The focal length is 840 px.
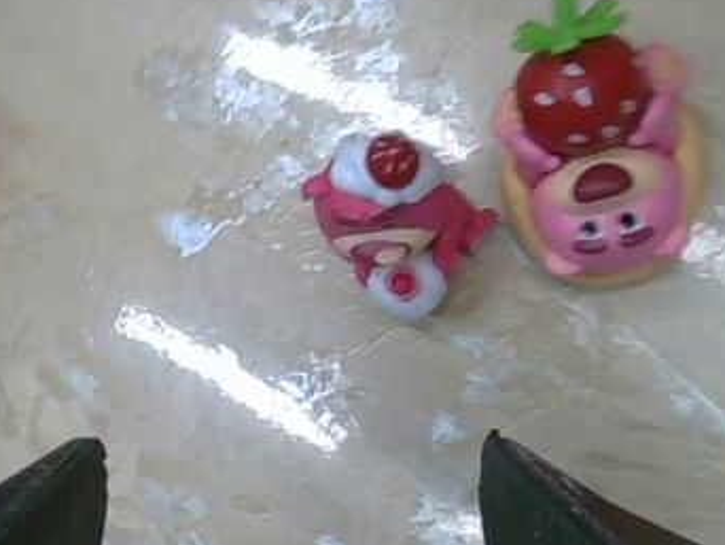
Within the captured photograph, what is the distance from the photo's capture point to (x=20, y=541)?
0.319 ft

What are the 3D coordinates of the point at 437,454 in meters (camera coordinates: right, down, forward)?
(0.023, 0.056, 0.254)

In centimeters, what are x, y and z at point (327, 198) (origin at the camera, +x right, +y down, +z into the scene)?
(-0.9, -1.9, 21.6)

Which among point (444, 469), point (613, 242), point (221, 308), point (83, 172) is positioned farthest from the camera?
point (83, 172)

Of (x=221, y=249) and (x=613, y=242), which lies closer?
(x=613, y=242)

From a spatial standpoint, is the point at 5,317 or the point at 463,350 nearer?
the point at 463,350

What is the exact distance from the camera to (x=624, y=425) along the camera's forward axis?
23.9cm

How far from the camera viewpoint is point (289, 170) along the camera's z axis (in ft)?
0.915

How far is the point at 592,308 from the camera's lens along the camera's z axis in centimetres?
24.5

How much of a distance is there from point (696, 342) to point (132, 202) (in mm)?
190

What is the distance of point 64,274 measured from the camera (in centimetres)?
30.3

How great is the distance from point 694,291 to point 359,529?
0.397 ft

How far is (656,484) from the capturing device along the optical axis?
0.235 meters

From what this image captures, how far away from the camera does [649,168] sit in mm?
212

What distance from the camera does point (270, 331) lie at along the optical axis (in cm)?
27.5

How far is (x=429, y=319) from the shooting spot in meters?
0.259

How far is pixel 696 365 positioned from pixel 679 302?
1.8 centimetres

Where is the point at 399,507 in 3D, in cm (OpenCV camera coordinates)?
(1.1, 7.3, 25.6)

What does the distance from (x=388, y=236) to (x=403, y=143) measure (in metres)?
0.027

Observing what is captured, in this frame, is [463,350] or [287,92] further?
[287,92]

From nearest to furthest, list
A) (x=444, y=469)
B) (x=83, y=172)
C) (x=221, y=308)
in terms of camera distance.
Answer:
(x=444, y=469)
(x=221, y=308)
(x=83, y=172)

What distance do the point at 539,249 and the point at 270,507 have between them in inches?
4.73

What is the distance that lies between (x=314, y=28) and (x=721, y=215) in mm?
138
